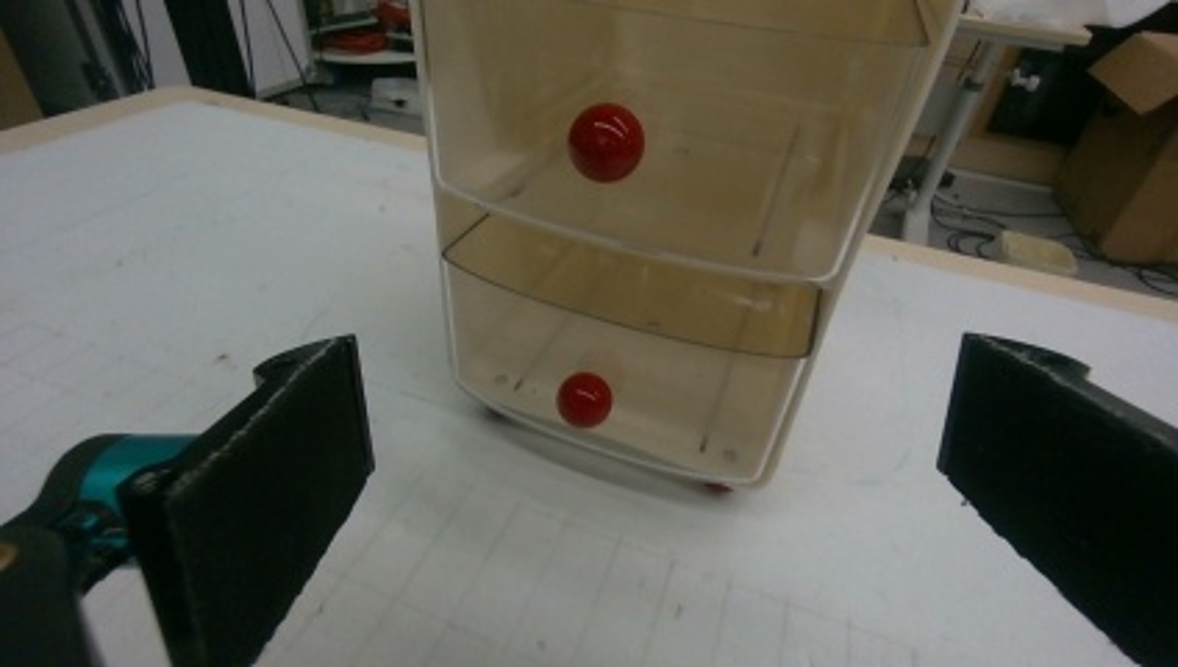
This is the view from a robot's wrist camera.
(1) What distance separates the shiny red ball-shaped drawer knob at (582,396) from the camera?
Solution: roughly 18.1 centimeters
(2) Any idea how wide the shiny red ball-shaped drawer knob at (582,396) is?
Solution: roughly 1.7 centimeters
